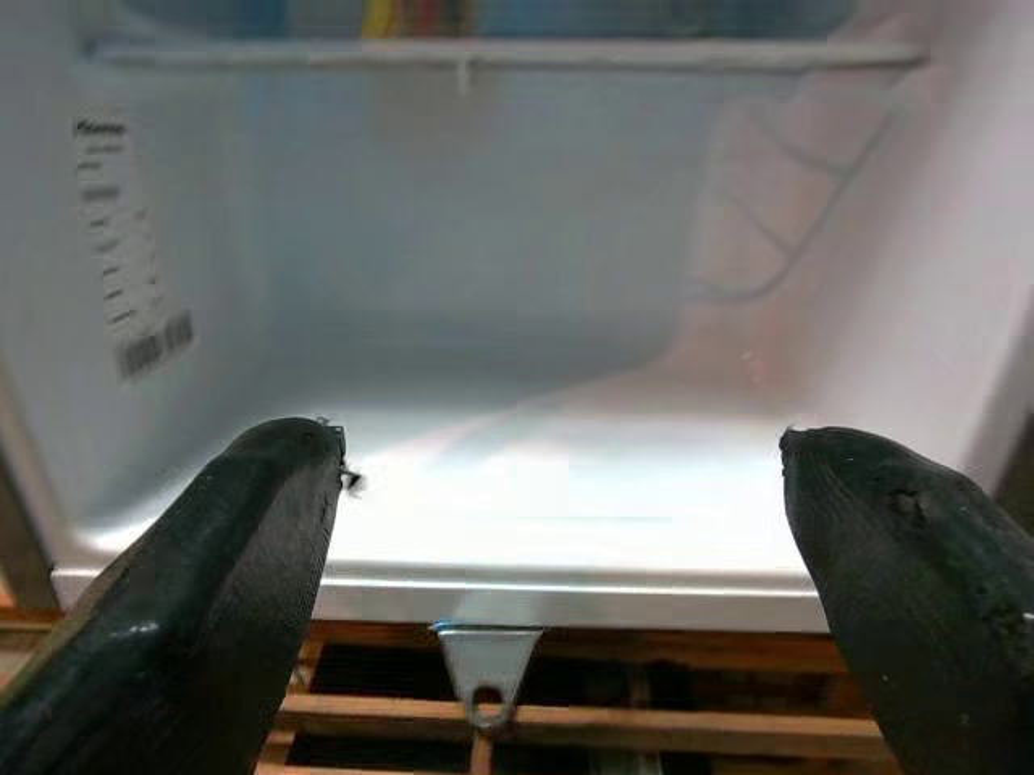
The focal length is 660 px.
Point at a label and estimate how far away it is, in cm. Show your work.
Location: (149, 330)
Edge pixels: (91, 111), (160, 364)
Apparent size = √((160 − 91)² + (364 − 111)²) = 262 px
Actual size ≈ 11.4 cm
Depth = focal length × actual size / apparent size = 660 × 11.4 / 262 = 28.7 cm
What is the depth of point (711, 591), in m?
0.27
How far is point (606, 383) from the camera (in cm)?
42.1
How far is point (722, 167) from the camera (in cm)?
38.6
